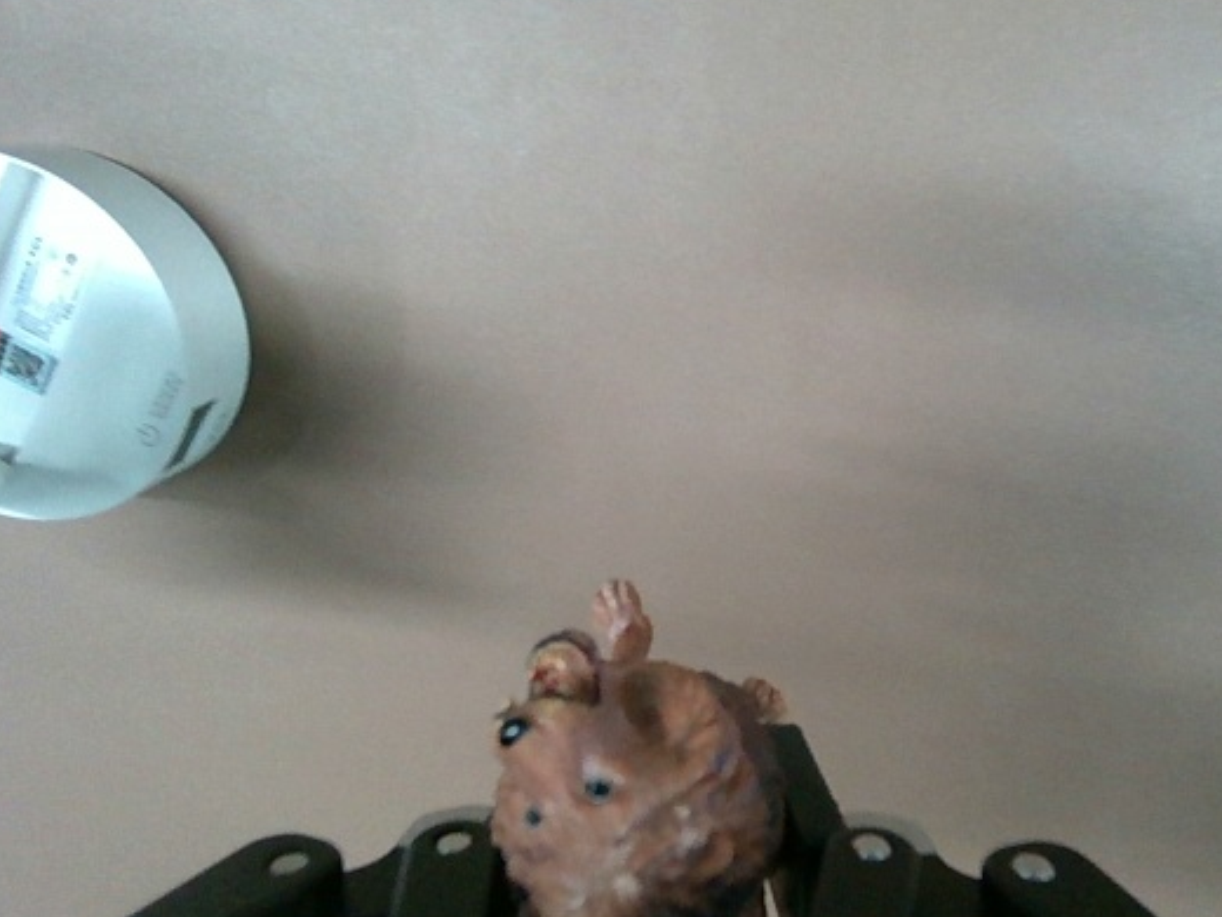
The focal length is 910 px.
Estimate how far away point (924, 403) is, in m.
0.315
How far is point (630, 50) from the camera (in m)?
0.280
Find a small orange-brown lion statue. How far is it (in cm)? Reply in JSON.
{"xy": [638, 795], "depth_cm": 10.1}
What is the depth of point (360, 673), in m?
0.355
